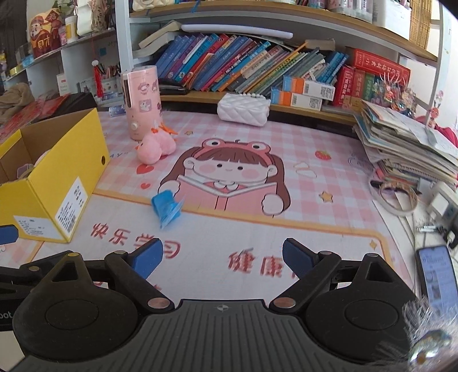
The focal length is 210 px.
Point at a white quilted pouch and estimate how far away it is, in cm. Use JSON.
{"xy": [243, 110], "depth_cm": 47.6}
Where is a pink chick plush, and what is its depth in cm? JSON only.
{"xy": [154, 149], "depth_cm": 36.7}
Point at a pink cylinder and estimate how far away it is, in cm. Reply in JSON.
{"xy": [142, 104], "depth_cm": 40.1}
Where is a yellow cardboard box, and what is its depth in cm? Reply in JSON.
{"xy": [57, 188], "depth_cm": 22.2}
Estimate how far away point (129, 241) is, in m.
0.252
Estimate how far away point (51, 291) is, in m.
0.049
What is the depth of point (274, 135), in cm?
47.5
